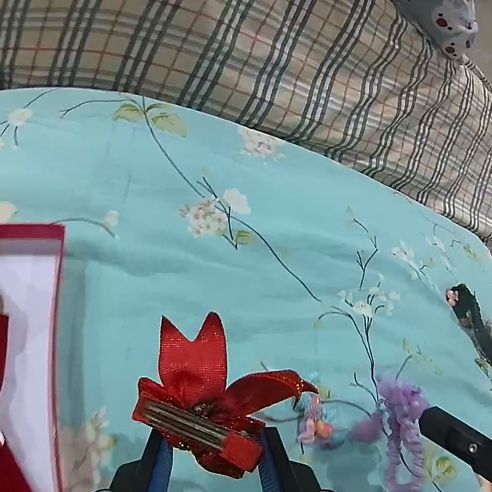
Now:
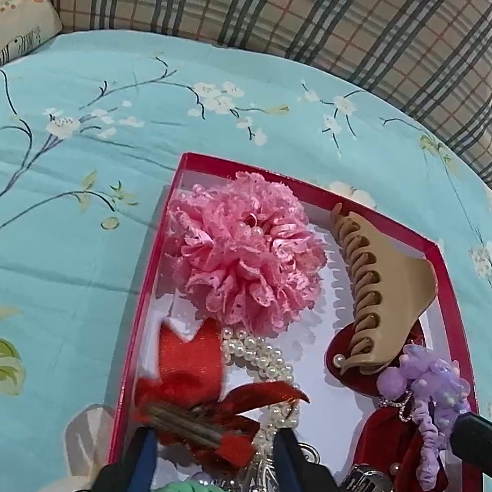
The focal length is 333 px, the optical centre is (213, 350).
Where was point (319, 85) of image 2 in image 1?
[0, 108]
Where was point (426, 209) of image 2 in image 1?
[95, 187]
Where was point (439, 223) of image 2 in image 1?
[113, 196]
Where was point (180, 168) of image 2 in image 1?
out of view
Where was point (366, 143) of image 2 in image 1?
[27, 147]
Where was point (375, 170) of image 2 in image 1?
[26, 172]
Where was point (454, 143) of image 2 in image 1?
[188, 98]
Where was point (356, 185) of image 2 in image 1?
out of view
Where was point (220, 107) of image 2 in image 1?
out of view
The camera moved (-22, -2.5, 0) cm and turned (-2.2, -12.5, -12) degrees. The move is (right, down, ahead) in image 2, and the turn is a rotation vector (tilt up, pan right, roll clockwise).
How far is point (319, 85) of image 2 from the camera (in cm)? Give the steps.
In image 1: (0, 108)
Lens distortion: too large to triangulate
Depth by eye ≈ 24.7 cm
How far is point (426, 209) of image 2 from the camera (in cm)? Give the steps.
In image 1: (95, 187)
Lens distortion: too large to triangulate
Depth by eye ≈ 25.2 cm
